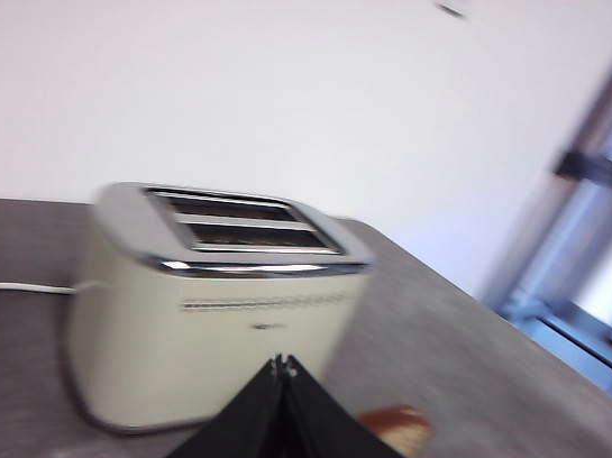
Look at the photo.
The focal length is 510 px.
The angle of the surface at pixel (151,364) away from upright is 1 deg.
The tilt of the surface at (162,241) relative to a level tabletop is 4 deg.
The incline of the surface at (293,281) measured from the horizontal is 86 deg.
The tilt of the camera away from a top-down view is 71 deg.
